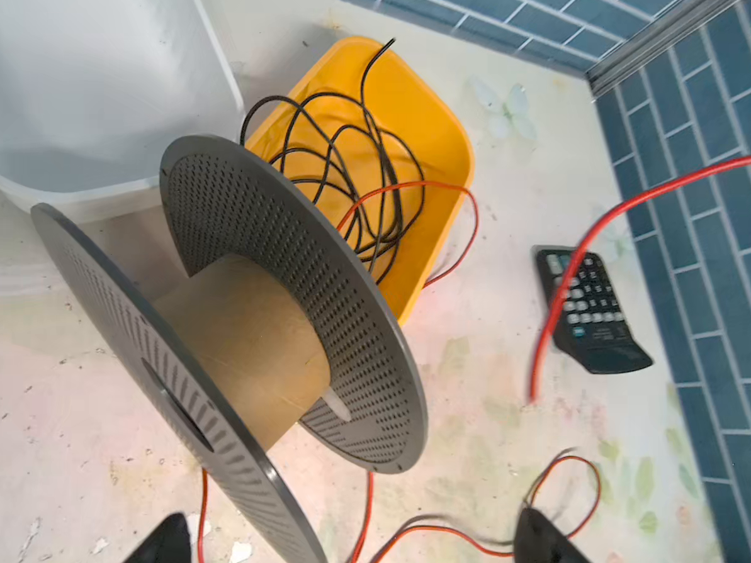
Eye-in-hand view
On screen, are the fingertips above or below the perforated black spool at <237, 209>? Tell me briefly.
In the picture, the fingertips are below the perforated black spool at <237, 209>.
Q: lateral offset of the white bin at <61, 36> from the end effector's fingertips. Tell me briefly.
About 21.2 centimetres to the left.
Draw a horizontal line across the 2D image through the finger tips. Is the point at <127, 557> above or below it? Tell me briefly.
The point at <127, 557> appears below the finger tips in the 2D image.
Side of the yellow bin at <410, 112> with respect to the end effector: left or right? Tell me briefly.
Right, no doubt.
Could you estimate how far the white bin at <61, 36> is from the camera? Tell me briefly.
Approximately 31.9 centimetres.
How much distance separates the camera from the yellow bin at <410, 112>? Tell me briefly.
The depth is 41.5 centimetres.
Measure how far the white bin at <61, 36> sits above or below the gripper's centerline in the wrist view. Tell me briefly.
10.1 centimetres up relative to the gripper axis.
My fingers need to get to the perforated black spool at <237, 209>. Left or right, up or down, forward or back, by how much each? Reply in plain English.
To get to the perforated black spool at <237, 209>: 4.7 centimetres to the left, 3.2 centimetres up and 11.9 centimetres forward.
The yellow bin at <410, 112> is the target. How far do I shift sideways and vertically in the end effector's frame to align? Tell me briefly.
It's 6.5 centimetres to the right and 4.2 centimetres up.
